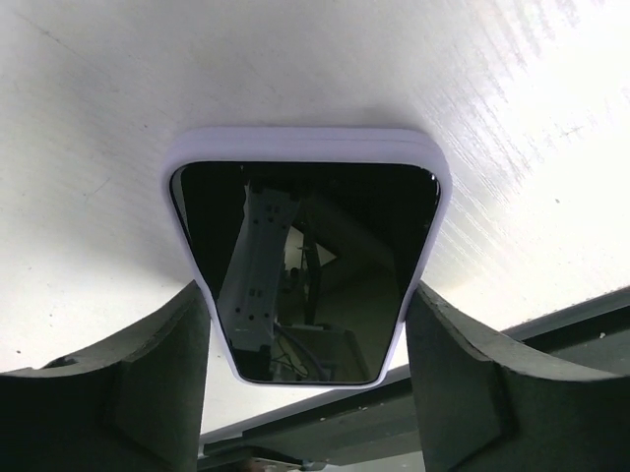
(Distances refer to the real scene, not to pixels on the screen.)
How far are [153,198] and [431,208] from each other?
0.080m

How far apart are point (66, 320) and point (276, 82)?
0.153 metres

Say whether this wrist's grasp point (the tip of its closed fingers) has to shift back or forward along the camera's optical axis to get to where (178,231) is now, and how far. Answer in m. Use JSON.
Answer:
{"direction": "back", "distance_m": 0.039}

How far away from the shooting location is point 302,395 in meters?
0.258

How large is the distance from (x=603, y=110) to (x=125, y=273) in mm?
158

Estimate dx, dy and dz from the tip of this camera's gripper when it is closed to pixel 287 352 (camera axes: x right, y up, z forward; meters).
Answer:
(-0.011, -0.029, 0.011)

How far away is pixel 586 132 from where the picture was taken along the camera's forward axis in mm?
98

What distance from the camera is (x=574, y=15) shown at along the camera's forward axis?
7.7 cm

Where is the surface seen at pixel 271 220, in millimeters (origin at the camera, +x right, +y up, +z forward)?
(-13, 6, 106)

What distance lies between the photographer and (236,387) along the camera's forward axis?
0.795ft

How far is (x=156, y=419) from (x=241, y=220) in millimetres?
52

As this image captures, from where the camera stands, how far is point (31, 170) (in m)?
0.106

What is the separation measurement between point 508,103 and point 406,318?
77mm

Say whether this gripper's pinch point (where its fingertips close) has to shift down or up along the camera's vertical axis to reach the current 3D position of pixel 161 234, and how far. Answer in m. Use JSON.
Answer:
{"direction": "up", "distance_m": 0.020}

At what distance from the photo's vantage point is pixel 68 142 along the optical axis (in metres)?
0.099

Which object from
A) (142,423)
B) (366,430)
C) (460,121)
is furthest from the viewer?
(366,430)

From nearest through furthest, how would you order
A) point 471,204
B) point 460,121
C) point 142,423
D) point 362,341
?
point 142,423, point 460,121, point 471,204, point 362,341

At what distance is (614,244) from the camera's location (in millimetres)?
135

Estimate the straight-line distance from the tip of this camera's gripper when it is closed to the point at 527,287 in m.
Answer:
0.088

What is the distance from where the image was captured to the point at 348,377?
17.7cm

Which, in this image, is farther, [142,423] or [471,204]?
[471,204]

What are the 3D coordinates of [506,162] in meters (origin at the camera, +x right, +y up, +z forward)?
(0.052, 0.022, 0.106)

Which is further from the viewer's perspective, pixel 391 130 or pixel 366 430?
pixel 366 430

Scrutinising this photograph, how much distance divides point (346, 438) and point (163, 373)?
0.297 m

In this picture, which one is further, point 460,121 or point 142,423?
point 460,121

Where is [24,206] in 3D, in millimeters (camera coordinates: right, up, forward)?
(-89, 11, 116)

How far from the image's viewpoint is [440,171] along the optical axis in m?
0.096
